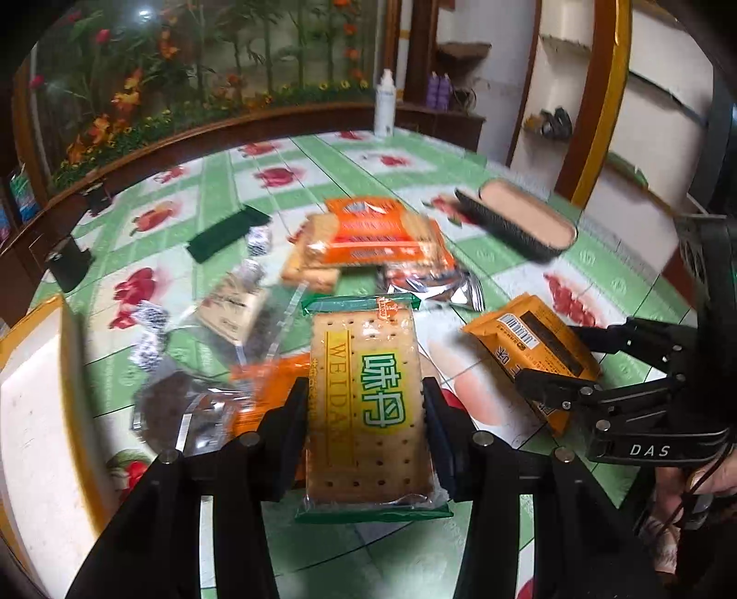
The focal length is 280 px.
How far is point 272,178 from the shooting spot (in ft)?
1.297

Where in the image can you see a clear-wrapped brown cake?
(184, 409)

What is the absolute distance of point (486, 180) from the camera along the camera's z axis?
0.413 metres

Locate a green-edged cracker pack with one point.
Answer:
(368, 396)

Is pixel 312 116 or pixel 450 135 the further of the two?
pixel 450 135

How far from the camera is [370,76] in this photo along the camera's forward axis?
3.561 ft

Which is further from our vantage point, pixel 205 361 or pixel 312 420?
pixel 205 361

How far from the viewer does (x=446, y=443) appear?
3.12 inches

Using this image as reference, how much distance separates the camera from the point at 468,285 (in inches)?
8.74

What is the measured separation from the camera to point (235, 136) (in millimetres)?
969

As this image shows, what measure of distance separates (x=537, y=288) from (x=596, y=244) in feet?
0.465

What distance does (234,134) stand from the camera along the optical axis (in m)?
0.959

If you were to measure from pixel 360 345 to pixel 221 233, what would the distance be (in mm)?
240

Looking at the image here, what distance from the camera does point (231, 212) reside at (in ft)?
1.064

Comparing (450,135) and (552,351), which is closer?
(552,351)

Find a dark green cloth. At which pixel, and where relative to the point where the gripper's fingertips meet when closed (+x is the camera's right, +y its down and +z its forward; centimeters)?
(226,232), offset (-15.3, -11.9, 14.6)

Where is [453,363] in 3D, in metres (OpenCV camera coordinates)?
(0.063, 0.039, 0.195)

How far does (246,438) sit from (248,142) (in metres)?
1.320

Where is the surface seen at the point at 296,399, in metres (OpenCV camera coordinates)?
(-0.026, 0.034, 0.102)

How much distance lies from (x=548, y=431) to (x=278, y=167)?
0.518 m
